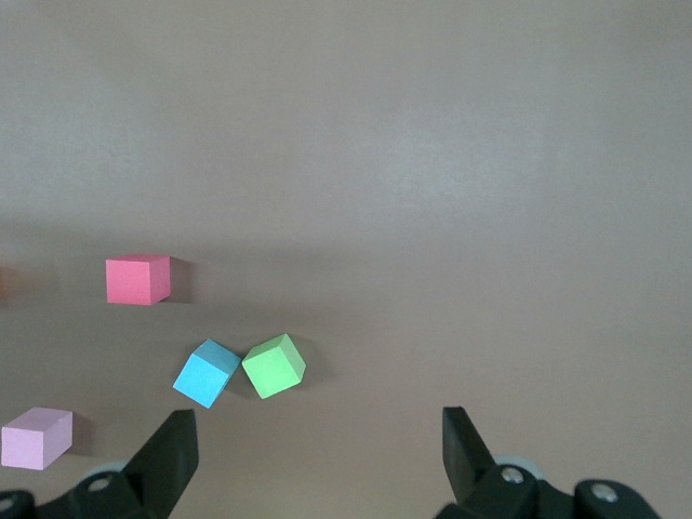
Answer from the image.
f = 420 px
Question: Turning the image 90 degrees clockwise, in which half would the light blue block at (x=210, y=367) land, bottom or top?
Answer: top

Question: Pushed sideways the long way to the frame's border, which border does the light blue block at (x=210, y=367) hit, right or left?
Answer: right

